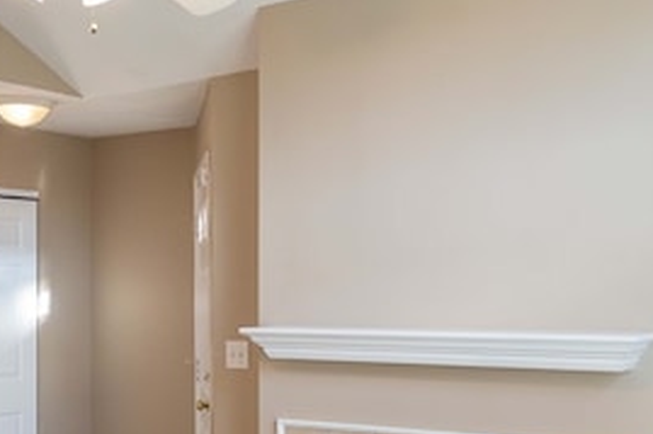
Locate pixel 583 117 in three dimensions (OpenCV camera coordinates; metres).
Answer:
(0.79, -0.30, 3.33)

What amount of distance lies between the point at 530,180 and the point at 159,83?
1.95 meters

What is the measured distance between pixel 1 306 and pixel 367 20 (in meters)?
2.94

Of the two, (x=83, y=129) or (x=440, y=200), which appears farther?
(x=83, y=129)

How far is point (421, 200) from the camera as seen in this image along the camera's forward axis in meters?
3.61

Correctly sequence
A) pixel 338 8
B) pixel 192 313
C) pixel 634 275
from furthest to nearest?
pixel 192 313, pixel 338 8, pixel 634 275

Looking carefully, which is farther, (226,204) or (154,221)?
(154,221)

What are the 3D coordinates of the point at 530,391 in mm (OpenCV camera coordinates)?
(647, 556, 3354)

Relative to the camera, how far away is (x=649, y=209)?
126 inches

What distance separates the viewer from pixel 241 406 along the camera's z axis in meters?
4.44

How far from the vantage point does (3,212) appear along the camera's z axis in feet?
18.9

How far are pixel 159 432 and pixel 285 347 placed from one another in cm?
236

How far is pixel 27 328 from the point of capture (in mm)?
5830

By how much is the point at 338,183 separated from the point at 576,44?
0.94 m

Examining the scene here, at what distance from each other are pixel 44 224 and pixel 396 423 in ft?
9.92

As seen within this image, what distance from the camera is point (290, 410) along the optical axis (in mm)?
3855

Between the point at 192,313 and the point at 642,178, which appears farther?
the point at 192,313

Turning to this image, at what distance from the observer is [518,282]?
3396mm

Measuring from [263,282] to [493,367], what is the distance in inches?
39.1

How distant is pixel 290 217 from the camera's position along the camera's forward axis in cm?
391

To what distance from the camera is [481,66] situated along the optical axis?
353 cm

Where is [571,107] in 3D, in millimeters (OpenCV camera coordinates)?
(758, -333, 3355)

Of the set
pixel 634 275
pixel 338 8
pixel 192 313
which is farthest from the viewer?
pixel 192 313
